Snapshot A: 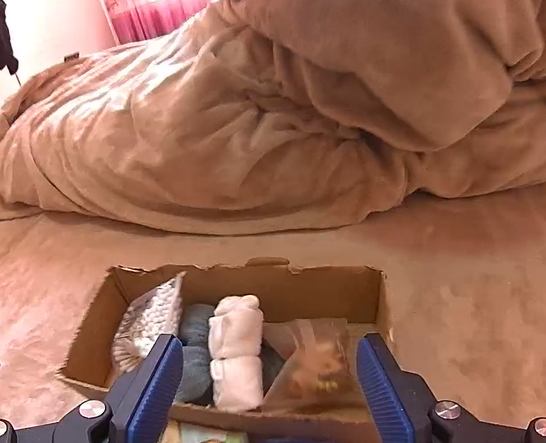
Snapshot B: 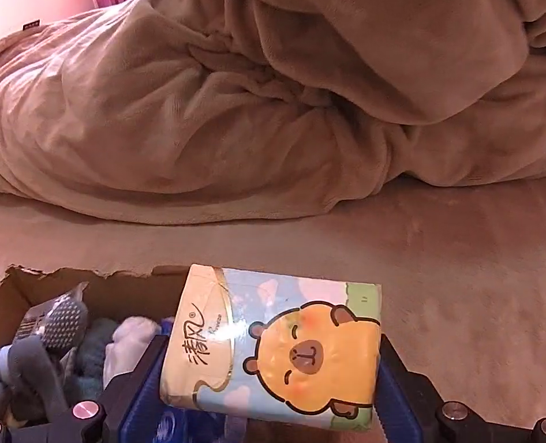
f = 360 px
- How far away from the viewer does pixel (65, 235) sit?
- 14.1 inches
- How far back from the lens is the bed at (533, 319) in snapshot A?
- 10.0 inches
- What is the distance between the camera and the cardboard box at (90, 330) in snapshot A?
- 10.9 inches
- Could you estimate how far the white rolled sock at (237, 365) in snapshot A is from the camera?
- 9.2 inches
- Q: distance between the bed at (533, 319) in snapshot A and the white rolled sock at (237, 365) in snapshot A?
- 10.5 inches
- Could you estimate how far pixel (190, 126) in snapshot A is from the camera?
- 15.0 inches
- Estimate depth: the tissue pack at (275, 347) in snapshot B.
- 3.8 inches
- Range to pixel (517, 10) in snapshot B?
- 6.8 inches
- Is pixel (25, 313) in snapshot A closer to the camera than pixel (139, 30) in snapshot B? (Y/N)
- N
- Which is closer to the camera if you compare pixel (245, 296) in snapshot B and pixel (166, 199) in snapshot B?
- Pixel (245, 296) in snapshot B
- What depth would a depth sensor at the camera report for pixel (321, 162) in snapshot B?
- 12.4 inches
